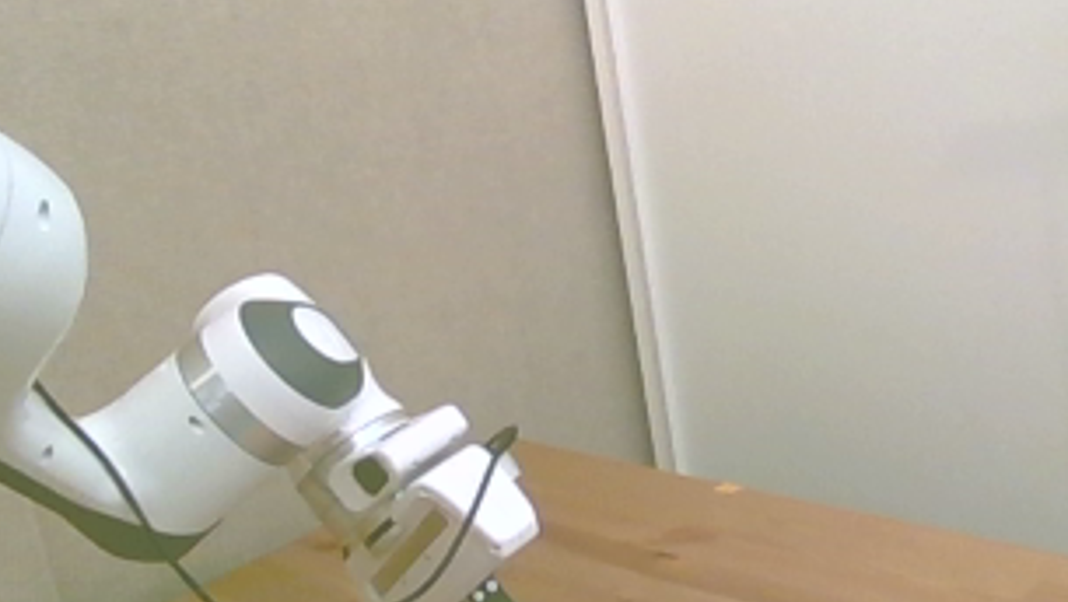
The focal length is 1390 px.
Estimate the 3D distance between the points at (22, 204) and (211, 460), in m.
0.236
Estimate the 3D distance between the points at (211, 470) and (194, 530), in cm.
4.6
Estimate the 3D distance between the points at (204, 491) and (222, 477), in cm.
1.3
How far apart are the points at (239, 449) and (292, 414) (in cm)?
3.6
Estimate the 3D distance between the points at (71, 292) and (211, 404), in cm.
16.6
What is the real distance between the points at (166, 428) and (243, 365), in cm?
5.8
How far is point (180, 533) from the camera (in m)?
0.822
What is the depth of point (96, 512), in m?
0.788
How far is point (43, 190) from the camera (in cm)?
63.0
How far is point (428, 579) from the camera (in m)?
0.902
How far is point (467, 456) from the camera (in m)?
0.860
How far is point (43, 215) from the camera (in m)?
0.625
